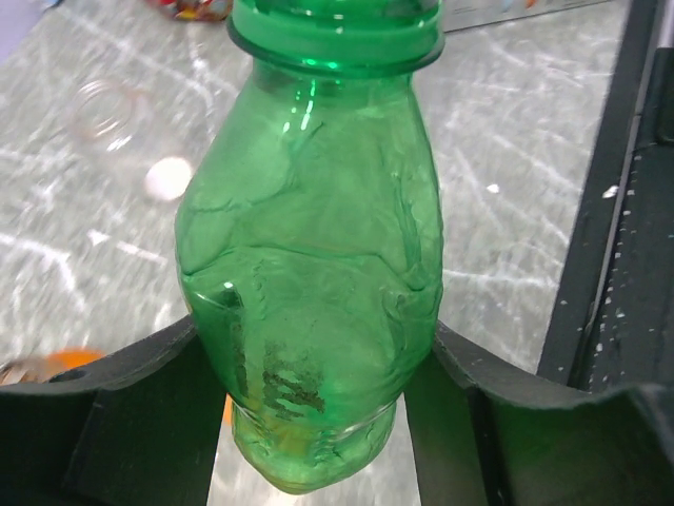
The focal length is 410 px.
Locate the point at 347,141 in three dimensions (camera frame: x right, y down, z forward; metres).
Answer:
(0.002, -0.020, 0.071)

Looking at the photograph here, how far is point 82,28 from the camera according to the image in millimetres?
536

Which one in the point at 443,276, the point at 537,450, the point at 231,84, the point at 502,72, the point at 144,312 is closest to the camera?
the point at 537,450

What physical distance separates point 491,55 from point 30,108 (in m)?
0.539

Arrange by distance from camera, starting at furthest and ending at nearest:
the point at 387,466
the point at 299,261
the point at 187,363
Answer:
the point at 387,466
the point at 187,363
the point at 299,261

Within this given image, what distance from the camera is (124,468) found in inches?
2.82

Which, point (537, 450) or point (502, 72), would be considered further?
point (502, 72)

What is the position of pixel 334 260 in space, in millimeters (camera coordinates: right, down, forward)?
(0, 1, 76)

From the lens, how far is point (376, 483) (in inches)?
11.74

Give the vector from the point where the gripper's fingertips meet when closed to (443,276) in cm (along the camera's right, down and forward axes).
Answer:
(9.8, 0.0, 20.0)

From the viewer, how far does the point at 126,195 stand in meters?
0.425

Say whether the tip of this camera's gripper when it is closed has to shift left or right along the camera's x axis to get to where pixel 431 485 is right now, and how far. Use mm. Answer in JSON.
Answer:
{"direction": "right", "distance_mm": 29}

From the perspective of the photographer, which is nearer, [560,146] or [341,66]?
[341,66]

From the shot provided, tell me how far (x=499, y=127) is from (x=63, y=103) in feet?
1.629

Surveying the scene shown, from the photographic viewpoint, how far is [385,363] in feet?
0.280

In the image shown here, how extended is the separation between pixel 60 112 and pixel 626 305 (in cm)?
61.4

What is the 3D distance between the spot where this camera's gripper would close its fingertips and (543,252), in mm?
268

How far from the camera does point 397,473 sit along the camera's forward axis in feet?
0.980

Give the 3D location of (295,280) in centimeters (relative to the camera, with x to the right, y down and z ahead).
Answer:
(-0.8, 0.5, 7.8)

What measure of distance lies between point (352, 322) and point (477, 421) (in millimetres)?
28

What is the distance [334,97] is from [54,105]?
561 mm

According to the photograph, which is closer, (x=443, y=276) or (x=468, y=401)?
(x=468, y=401)

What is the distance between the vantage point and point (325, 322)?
8.0 cm

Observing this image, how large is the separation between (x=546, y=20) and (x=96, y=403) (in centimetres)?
53.5

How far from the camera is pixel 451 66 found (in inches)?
16.99

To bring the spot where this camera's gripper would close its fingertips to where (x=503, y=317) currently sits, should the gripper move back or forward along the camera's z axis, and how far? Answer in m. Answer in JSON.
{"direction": "forward", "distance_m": 0.180}

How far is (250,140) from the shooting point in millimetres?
75
